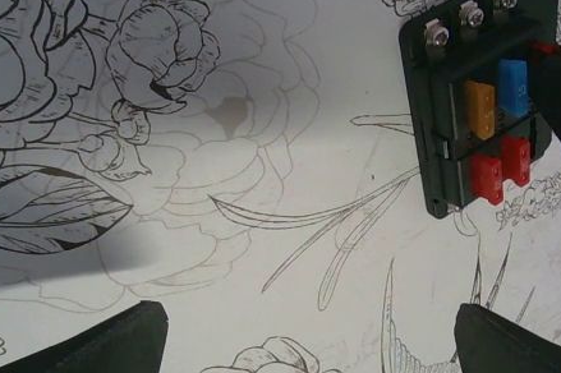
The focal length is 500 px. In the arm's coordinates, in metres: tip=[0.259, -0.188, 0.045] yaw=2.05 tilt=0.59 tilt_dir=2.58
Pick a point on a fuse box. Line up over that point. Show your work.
Fuse box: at (481, 129)
Where the gripper would land: (240, 247)
Offset right in the picture ≈ 0.082 m
Offset up in the picture ≈ 0.036 m
Picture right, in the arm's axes = (cos(yaw), sin(yaw)) = (cos(2.05), sin(2.05)) = (-0.461, 0.887)
Picture up, in the arm's axes = (-sin(yaw), cos(yaw)) = (-0.887, -0.461)
Move = offset right × picture right + offset up × picture up = 0.082 × (-0.461, 0.887) + 0.036 × (-0.887, -0.461) = (-0.070, 0.056) m
Target = tip + move = (0.259, -0.188) + (-0.070, 0.056) = (0.189, -0.132) m
Length of the move = √((-0.070)² + 0.056²) = 0.090 m
Lined up before the move (within 0.02 m)? 0.090 ≥ 0.02, so no
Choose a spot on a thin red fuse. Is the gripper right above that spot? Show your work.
Thin red fuse: at (486, 167)
Where the gripper would land: (240, 247)
Offset right in the picture ≈ 0.088 m
Offset up in the picture ≈ 0.021 m
Picture right, in the arm's axes = (cos(yaw), sin(yaw)) = (cos(2.05), sin(2.05)) = (-0.461, 0.887)
Picture up, in the arm's axes = (-sin(yaw), cos(yaw)) = (-0.887, -0.461)
Move = offset right × picture right + offset up × picture up = 0.088 × (-0.461, 0.887) + 0.021 × (-0.887, -0.461) = (-0.059, 0.068) m
Target = tip + move = (0.259, -0.188) + (-0.059, 0.068) = (0.200, -0.120) m
Length of the move = √((-0.059)² + 0.068²) = 0.090 m
Lined up (within 0.02 m)? 0.090 ≥ 0.02, so no
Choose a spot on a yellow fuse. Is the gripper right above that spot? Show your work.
Yellow fuse: at (481, 96)
Where the gripper would land: (240, 247)
Offset right in the picture ≈ 0.078 m
Offset up in the picture ≈ 0.048 m
Picture right, in the arm's axes = (cos(yaw), sin(yaw)) = (cos(2.05), sin(2.05)) = (-0.461, 0.887)
Picture up, in the arm's axes = (-sin(yaw), cos(yaw)) = (-0.887, -0.461)
Move = offset right × picture right + offset up × picture up = 0.078 × (-0.461, 0.887) + 0.048 × (-0.887, -0.461) = (-0.079, 0.047) m
Target = tip + move = (0.259, -0.188) + (-0.079, 0.047) = (0.180, -0.141) m
Length of the move = √((-0.079)² + 0.047²) = 0.092 m
Lined up (within 0.02 m)? 0.092 ≥ 0.02, so no
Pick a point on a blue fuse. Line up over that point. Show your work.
Blue fuse: at (514, 100)
Where the gripper would land: (240, 247)
Offset right in the picture ≈ 0.091 m
Offset up in the picture ≈ 0.046 m
Picture right, in the arm's axes = (cos(yaw), sin(yaw)) = (cos(2.05), sin(2.05)) = (-0.461, 0.887)
Picture up, in the arm's axes = (-sin(yaw), cos(yaw)) = (-0.887, -0.461)
Move = offset right × picture right + offset up × picture up = 0.091 × (-0.461, 0.887) + 0.046 × (-0.887, -0.461) = (-0.083, 0.060) m
Target = tip + move = (0.259, -0.188) + (-0.083, 0.060) = (0.176, -0.128) m
Length of the move = √((-0.083)² + 0.060²) = 0.102 m
Lined up before the move (within 0.02 m)? 0.102 ≥ 0.02, so no
